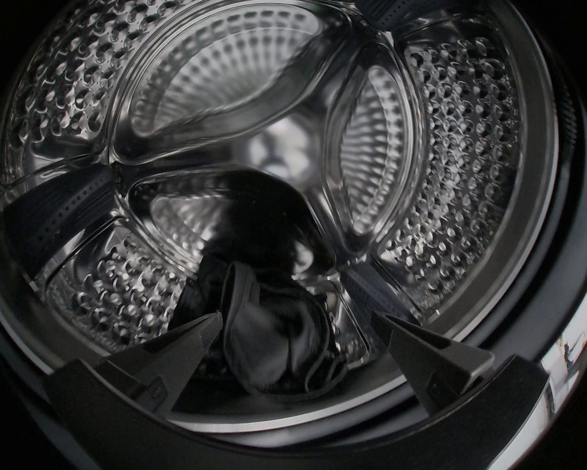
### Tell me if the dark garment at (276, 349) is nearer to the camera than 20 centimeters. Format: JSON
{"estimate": true}

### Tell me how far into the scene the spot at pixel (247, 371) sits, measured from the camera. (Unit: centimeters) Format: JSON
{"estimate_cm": 10.1}

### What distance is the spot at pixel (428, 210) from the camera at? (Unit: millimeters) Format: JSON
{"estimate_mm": 245}

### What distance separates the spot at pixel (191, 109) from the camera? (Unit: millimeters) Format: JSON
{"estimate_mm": 134}

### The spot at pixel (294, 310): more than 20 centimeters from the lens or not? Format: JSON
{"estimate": false}

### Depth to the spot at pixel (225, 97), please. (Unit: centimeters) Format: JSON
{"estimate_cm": 13.3}

